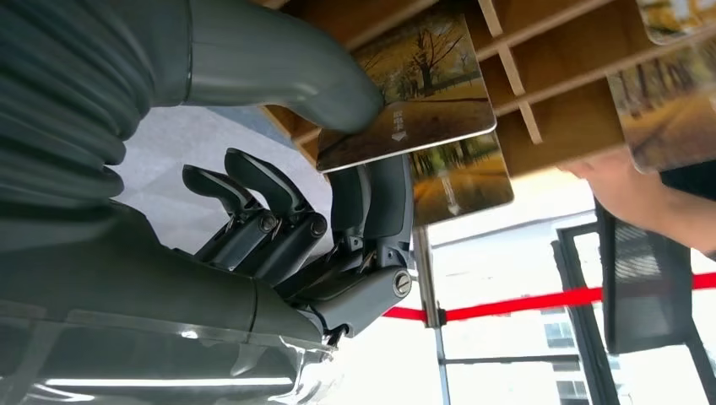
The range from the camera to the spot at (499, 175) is 14.4cm.
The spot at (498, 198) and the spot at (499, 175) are 0.9cm apart.
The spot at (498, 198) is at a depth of 14.6cm.
